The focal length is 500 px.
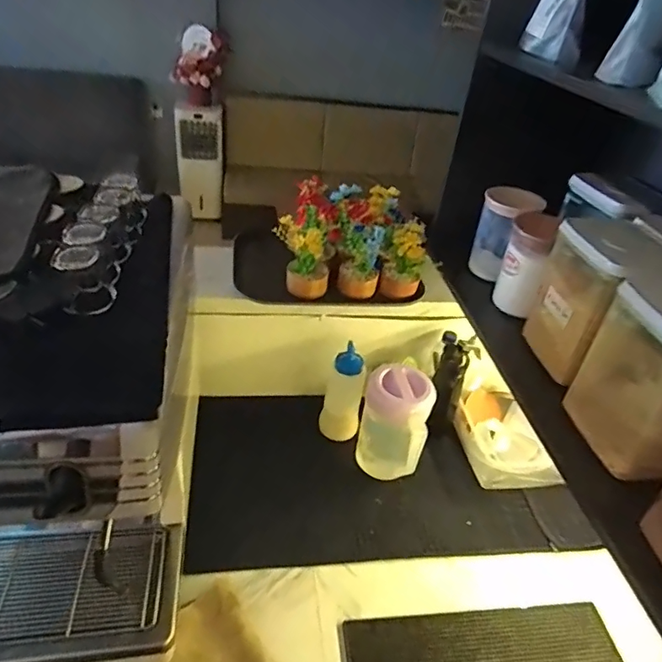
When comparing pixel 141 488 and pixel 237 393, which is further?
pixel 237 393

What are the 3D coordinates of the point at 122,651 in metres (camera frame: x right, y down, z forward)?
(-0.254, 0.390, 0.604)

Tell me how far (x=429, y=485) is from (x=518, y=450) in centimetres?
25.6

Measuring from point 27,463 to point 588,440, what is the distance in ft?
2.021

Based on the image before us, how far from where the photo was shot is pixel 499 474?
3.394 feet

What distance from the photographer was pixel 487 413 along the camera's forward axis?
1107mm

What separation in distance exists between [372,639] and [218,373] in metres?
0.568

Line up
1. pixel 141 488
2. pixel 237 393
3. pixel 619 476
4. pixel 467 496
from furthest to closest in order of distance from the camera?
pixel 237 393
pixel 467 496
pixel 619 476
pixel 141 488

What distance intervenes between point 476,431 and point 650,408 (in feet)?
1.842

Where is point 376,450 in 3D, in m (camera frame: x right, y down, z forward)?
(0.089, 0.236, 0.982)

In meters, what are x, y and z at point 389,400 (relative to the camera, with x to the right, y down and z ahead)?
(0.109, 0.130, 0.928)

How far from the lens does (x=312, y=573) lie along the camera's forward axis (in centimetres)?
86.7

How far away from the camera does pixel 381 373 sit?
0.953m

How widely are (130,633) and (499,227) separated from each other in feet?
2.689

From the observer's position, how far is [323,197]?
1.045 meters

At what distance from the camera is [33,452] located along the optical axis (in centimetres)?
44.4

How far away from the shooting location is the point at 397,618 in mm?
814

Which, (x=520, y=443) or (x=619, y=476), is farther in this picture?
(x=520, y=443)

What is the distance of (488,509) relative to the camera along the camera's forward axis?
0.989m

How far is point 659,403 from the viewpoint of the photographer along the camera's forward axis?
1.715ft

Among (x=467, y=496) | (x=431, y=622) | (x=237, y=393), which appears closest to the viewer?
(x=431, y=622)

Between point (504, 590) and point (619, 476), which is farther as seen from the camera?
point (504, 590)

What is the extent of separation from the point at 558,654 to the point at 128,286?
852 millimetres
